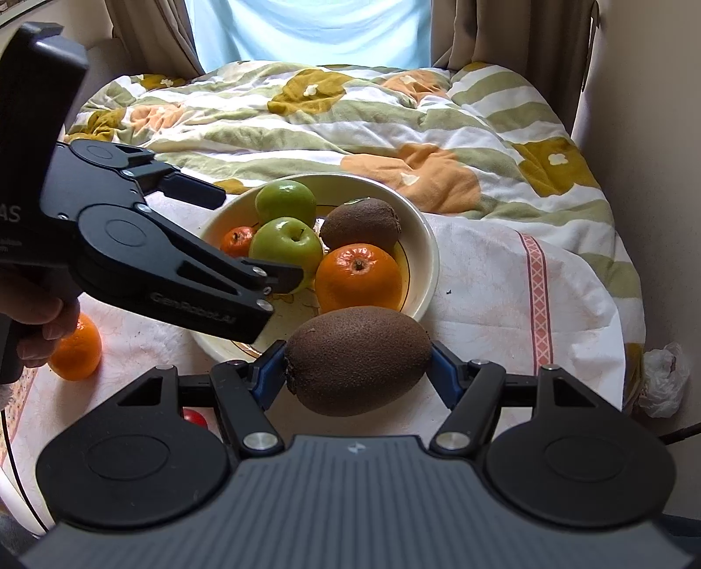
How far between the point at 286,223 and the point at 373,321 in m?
0.129

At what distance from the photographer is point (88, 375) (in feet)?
0.666

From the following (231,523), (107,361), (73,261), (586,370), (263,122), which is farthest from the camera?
(263,122)

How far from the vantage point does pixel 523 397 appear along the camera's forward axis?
0.268 feet

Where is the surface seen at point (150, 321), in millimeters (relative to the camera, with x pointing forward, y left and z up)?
(248, 181, -46)

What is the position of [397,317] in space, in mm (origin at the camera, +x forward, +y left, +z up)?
(128, -17, -19)

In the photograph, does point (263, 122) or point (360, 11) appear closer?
point (263, 122)

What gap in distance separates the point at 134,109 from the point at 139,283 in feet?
4.125

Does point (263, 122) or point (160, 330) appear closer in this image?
point (160, 330)

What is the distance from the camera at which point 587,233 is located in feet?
1.499

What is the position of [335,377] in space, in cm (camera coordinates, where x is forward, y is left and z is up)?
(11.2, 0.7, -3.9)

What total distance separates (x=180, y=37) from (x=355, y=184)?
154.5cm

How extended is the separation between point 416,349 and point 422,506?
8.2 cm

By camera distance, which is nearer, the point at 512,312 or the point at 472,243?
the point at 512,312

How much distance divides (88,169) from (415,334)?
0.555 feet

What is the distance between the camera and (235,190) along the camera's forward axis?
25.28 inches

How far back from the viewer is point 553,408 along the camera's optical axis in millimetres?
63

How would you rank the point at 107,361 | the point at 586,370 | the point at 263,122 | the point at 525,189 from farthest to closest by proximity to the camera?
1. the point at 263,122
2. the point at 525,189
3. the point at 107,361
4. the point at 586,370

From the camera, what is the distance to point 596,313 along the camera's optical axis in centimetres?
21.0

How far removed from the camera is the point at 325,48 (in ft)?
3.997

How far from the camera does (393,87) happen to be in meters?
0.889

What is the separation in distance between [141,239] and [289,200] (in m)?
0.162

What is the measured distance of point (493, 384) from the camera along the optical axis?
8.1 centimetres
